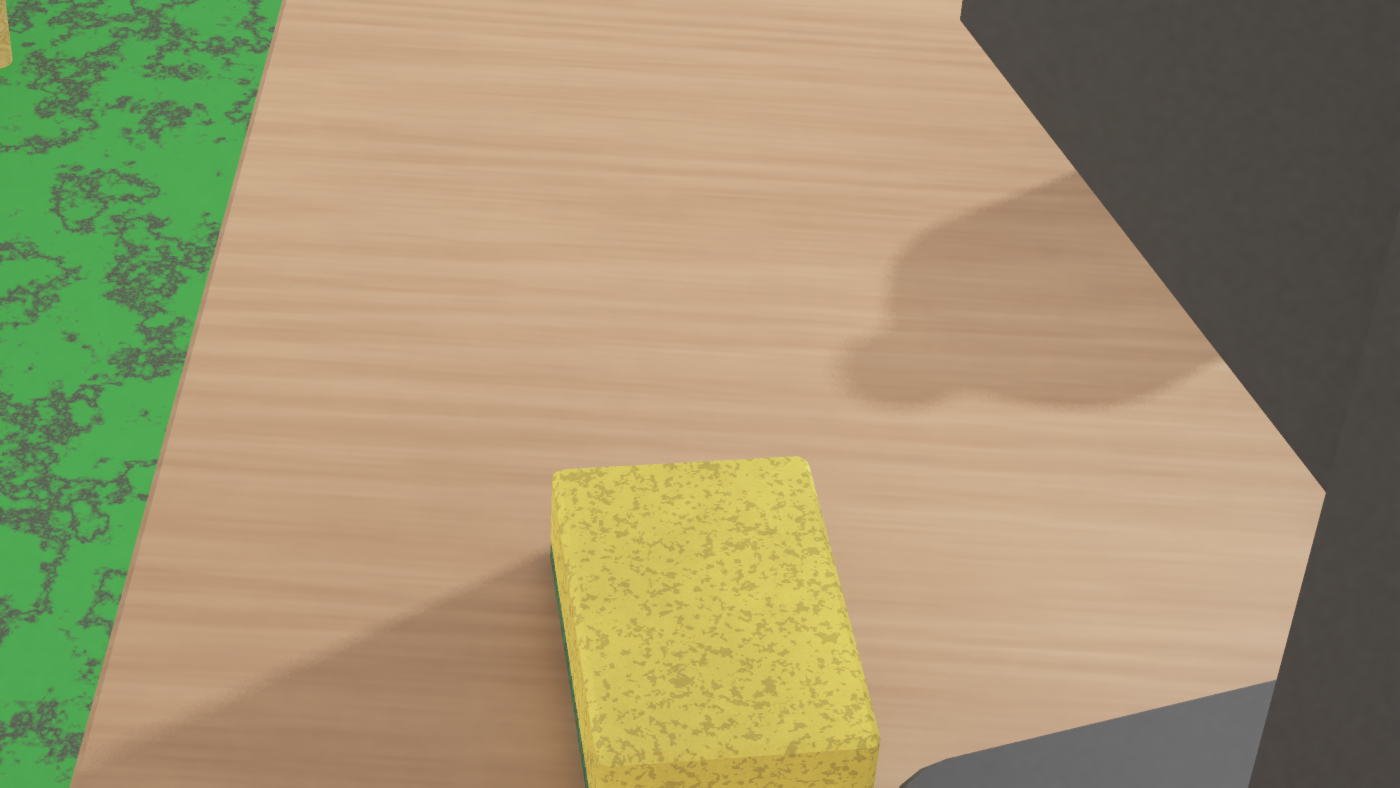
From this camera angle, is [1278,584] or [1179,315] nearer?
[1278,584]

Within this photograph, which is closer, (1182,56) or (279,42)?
(1182,56)

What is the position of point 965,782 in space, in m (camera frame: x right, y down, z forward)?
(0.067, 0.098, 0.713)

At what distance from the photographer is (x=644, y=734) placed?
690 mm

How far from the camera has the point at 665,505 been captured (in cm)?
75.4

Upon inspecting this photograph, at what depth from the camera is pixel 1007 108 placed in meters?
0.964

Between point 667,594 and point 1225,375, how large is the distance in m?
0.221

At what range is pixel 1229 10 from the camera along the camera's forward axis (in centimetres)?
62.6

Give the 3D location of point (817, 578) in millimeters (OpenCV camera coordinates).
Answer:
(31, 48, 735)

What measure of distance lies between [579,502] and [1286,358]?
207 millimetres

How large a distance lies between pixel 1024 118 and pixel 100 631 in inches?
45.00

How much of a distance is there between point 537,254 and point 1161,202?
268 millimetres

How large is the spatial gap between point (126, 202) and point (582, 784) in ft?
5.517

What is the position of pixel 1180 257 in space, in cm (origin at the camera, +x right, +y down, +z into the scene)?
(11.4, -3.2, 67.0)

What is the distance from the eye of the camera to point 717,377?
846mm

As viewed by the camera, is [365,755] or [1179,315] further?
[1179,315]

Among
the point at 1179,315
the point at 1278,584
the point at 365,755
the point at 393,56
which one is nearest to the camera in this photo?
the point at 365,755

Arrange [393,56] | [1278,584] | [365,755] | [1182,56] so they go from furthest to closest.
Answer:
[393,56] → [1278,584] → [365,755] → [1182,56]

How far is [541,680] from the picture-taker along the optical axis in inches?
29.37

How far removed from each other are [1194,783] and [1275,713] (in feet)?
0.365

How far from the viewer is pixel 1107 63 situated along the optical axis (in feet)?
2.256

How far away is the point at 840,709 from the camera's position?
700 mm

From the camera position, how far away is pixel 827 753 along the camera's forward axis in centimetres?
69.2
